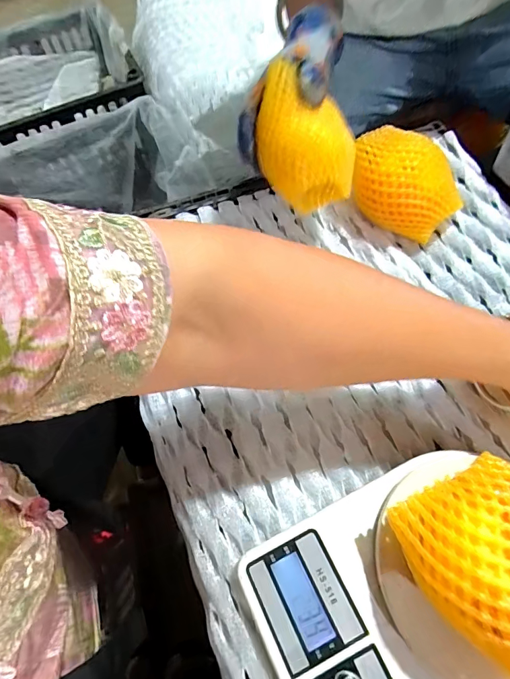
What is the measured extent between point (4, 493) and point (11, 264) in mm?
125

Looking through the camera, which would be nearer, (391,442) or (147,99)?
(391,442)

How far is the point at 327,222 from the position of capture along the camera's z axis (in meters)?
0.406

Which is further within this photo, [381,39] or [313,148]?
[381,39]

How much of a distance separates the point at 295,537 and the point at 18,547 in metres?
0.166

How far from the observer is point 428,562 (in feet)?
0.688

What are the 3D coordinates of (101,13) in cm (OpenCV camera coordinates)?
(-33.6, -71.7, 84.5)

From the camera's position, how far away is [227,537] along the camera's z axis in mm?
285

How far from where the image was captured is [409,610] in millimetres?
237

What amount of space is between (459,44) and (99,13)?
0.750 m

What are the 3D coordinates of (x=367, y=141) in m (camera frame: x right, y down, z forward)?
(0.108, -0.190, 0.368)

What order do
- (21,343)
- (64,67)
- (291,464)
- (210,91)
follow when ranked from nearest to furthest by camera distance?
(21,343) < (291,464) < (210,91) < (64,67)

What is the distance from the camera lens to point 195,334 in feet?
0.633

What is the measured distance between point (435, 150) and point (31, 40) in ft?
3.133

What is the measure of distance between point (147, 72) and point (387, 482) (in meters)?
0.838

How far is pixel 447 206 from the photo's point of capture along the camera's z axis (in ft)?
1.219

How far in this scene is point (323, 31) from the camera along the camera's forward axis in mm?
337

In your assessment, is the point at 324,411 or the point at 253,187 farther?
the point at 253,187

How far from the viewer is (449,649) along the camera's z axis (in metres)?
0.226

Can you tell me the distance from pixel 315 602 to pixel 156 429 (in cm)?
17.7

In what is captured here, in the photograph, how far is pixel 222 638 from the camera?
0.270 m

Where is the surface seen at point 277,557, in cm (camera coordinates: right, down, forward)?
(1.5, 14.9, 26.2)

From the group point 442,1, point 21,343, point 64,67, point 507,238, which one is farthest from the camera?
point 64,67
